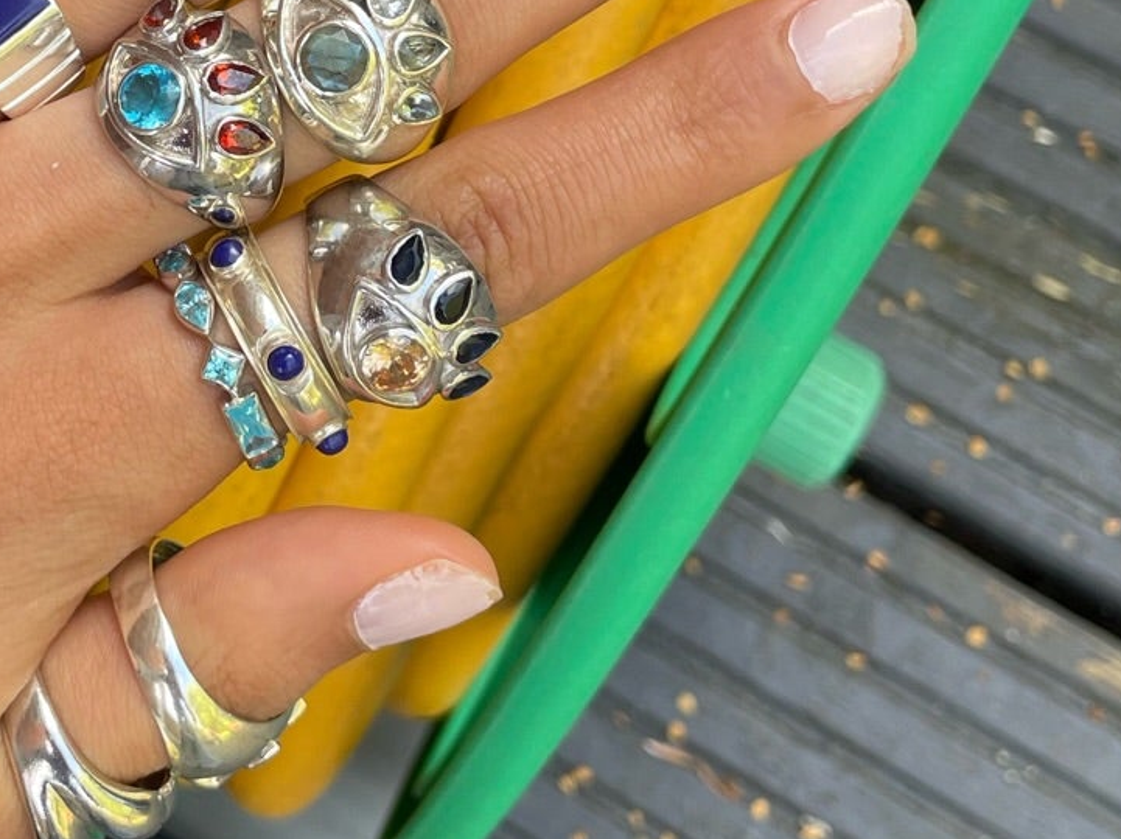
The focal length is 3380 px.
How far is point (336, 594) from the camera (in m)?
0.34
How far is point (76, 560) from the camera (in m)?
0.34
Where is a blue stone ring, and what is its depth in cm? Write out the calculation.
Pixel: (195, 109)
Endpoints: (150, 11), (243, 215)
Span in pixels = sqrt((243 - 150)**2 + (215 - 11)**2) = 224 px
Real span ~ 2.2 cm
Distance from the camera = focal length * real span / span in pixels = 3380 * 2.2 / 224 = 33.2 cm
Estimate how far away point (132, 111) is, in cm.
33.4
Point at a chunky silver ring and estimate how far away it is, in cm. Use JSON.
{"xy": [356, 48], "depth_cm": 33.4}
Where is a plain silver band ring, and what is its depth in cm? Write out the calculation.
Pixel: (185, 692)
Endpoints: (115, 577), (235, 777)
Span in pixels = sqrt((235 - 115)**2 + (777 - 577)**2) = 233 px
Real span ~ 2.4 cm
Distance from the camera = focal length * real span / span in pixels = 3380 * 2.4 / 233 = 34.8 cm
